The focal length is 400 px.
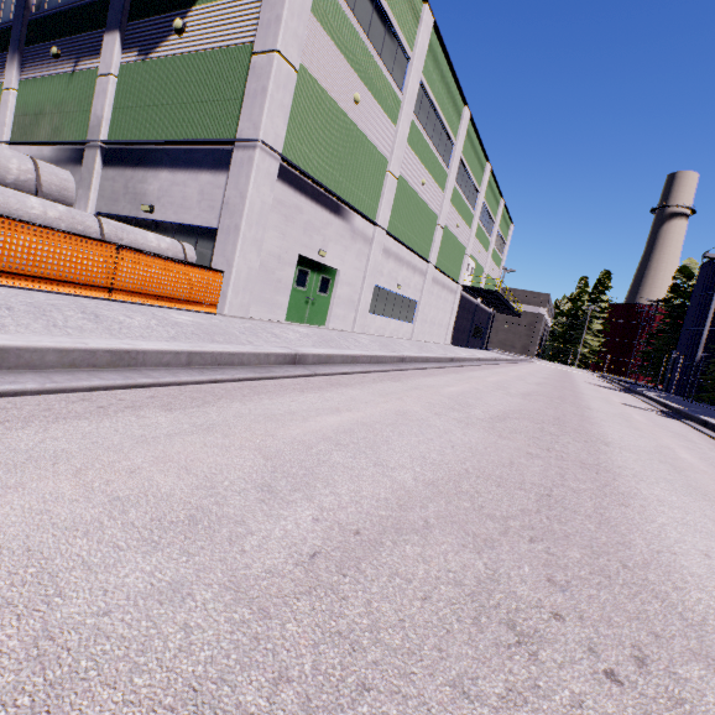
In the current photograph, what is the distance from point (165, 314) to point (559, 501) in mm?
8510

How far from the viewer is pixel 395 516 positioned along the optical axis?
2234 millimetres

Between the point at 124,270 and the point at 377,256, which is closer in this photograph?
the point at 124,270

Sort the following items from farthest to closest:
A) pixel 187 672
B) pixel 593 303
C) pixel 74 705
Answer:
pixel 593 303 > pixel 187 672 > pixel 74 705

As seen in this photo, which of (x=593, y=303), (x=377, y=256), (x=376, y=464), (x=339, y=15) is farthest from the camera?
(x=593, y=303)

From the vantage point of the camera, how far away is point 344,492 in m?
2.38

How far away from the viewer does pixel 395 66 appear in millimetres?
16605

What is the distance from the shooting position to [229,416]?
3290 mm

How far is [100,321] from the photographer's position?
21.9ft

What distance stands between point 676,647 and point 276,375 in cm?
428

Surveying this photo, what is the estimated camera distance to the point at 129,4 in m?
14.2

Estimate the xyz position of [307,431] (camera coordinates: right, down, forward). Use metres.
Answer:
(-0.42, 0.61, 3.35)

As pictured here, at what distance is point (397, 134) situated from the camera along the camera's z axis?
17.6 m

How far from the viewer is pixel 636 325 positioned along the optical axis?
205ft

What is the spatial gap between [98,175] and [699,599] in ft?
62.7

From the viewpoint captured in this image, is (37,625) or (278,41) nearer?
(37,625)

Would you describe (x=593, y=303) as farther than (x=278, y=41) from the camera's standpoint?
Yes

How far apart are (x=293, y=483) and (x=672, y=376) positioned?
4513cm

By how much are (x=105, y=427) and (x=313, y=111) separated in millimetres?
13446

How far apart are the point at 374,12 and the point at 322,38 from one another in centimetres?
393

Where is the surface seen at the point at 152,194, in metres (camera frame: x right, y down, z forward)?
(-7.05, -5.63, 13.50)

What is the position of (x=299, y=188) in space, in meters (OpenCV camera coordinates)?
(-1.95, -5.76, 13.23)

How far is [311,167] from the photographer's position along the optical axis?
44.1 ft
